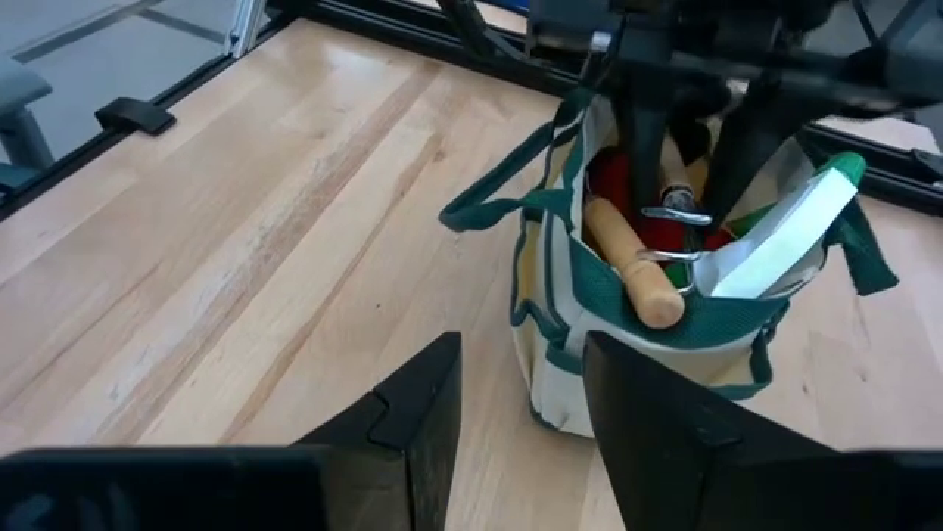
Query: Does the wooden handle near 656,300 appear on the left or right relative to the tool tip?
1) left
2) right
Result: 2
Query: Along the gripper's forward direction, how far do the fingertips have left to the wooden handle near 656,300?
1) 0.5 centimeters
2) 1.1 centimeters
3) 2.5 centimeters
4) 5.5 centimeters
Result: 4
